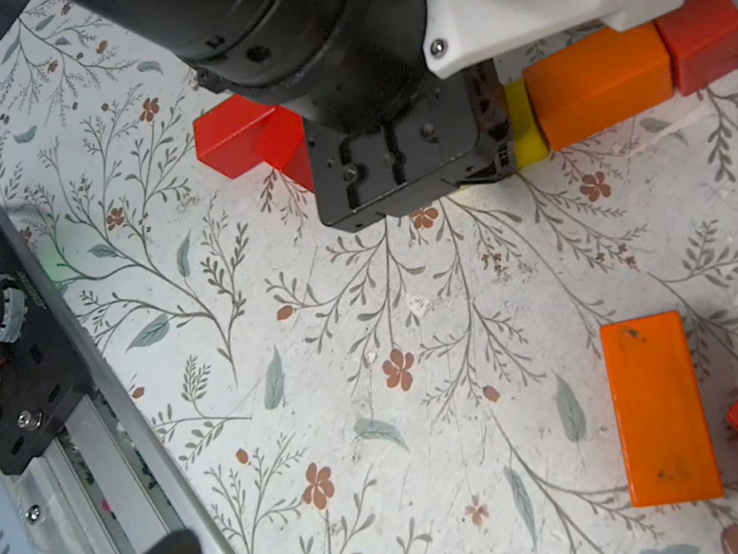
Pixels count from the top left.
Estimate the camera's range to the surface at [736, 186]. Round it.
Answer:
Approximately 21 cm.
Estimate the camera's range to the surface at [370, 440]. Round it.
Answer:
Approximately 27 cm.
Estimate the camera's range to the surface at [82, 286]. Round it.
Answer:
Approximately 41 cm.
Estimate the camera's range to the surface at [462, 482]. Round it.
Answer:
Approximately 24 cm.
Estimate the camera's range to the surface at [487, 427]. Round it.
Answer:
Approximately 24 cm.
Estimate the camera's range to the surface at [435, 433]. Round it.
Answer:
Approximately 25 cm.
